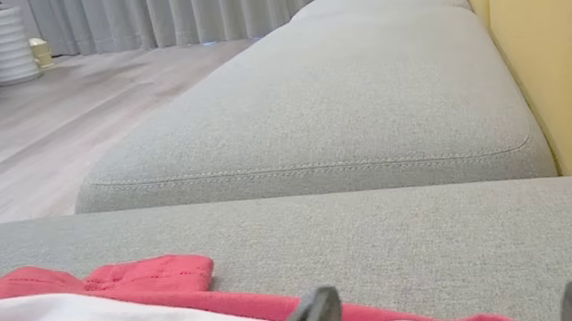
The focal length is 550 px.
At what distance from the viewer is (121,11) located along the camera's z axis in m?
4.068

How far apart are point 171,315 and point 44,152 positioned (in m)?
2.098

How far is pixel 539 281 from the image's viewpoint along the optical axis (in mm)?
253

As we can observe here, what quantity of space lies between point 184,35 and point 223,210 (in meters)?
3.722

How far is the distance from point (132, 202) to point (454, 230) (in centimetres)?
42.8

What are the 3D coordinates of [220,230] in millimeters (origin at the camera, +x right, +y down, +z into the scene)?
(-43, 48, 397)

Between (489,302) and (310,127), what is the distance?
0.439m

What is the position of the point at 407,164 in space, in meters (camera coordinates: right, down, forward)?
(0.126, 0.002, 0.585)

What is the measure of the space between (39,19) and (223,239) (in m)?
4.217

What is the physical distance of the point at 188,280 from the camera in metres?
0.301

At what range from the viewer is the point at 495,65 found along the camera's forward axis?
869mm

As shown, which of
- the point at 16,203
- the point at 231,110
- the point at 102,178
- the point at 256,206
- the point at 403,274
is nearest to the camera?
the point at 403,274

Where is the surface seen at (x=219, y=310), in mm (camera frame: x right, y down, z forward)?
(-24, 55, 208)

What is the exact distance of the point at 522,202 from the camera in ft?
1.148

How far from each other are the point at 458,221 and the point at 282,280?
0.117 metres

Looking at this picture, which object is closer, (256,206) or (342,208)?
(342,208)

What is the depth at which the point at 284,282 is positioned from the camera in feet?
0.990

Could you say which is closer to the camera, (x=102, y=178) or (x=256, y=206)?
(x=256, y=206)

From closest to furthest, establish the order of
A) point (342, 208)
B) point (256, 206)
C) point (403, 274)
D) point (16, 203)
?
point (403, 274)
point (342, 208)
point (256, 206)
point (16, 203)

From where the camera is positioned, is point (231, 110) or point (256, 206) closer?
point (256, 206)

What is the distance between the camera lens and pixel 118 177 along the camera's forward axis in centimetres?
68.4

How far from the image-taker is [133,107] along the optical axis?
8.416 ft

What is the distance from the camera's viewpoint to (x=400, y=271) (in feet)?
0.948
